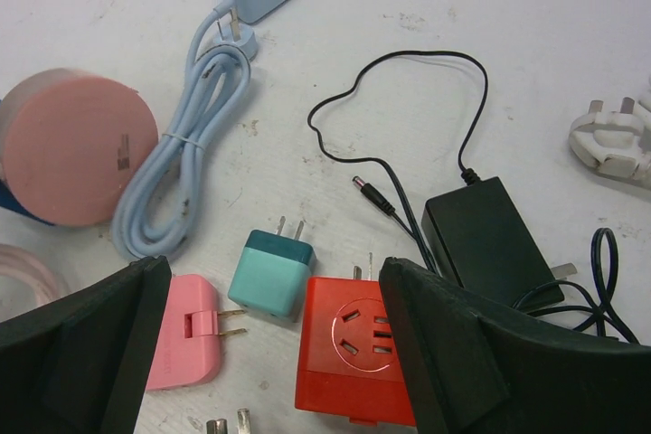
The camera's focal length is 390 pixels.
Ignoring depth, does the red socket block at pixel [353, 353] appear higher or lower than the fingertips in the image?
The red socket block at pixel [353, 353] is lower in the image.

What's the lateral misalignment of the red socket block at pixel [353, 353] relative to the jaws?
1.3 inches to the right or so.

